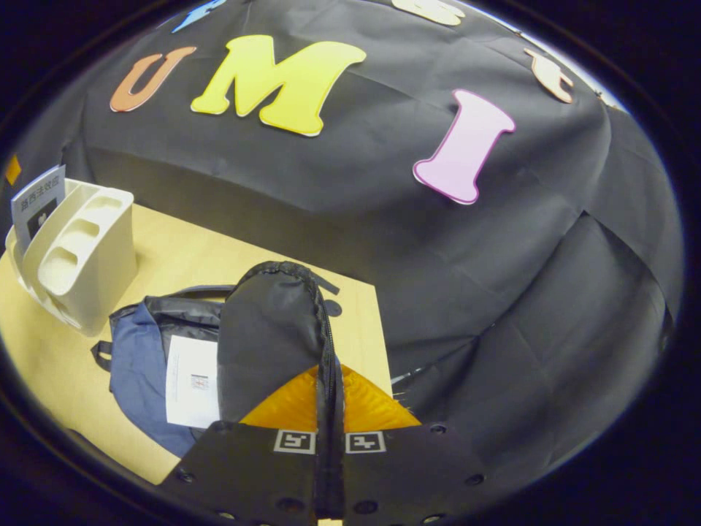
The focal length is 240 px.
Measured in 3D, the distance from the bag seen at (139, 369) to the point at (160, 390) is 0.053 meters.
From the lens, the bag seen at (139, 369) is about 0.225 meters away.
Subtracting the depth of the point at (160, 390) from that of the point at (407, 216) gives 0.340 meters.
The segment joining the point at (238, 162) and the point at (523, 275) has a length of 0.870 meters.
